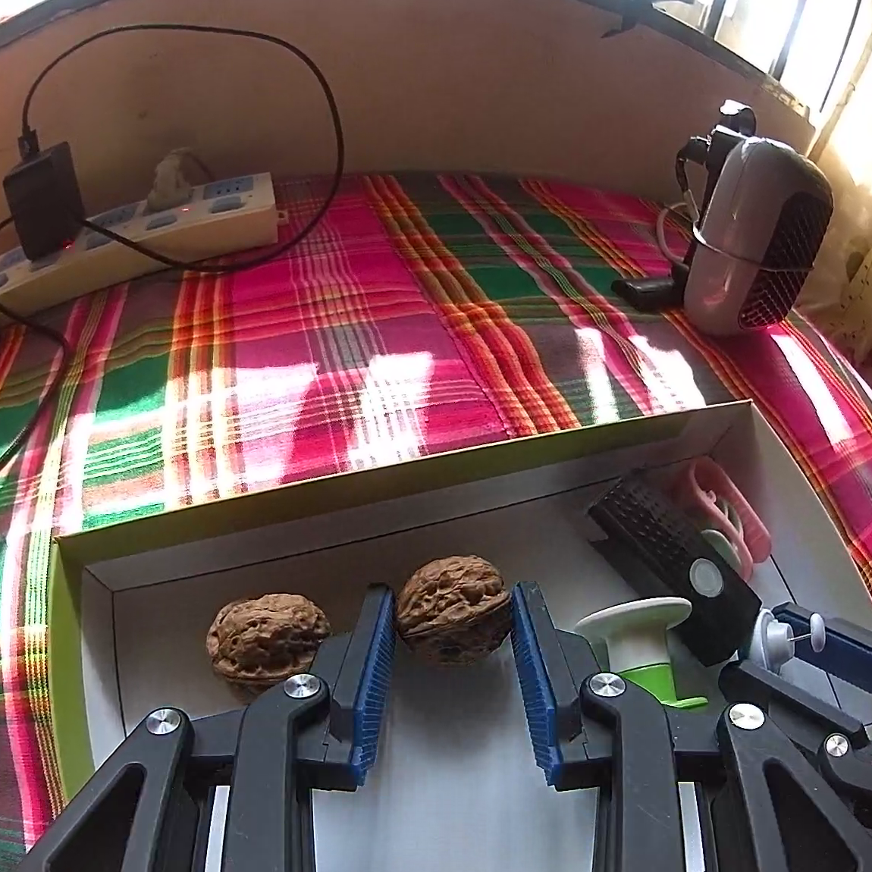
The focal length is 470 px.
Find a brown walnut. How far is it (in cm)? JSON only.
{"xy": [451, 630], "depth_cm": 10.9}
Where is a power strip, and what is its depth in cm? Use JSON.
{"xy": [182, 239], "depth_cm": 20.7}
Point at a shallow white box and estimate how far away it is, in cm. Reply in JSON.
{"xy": [716, 433], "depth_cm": 16.8}
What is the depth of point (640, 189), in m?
0.410
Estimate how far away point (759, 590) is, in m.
0.149
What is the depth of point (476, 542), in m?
0.145
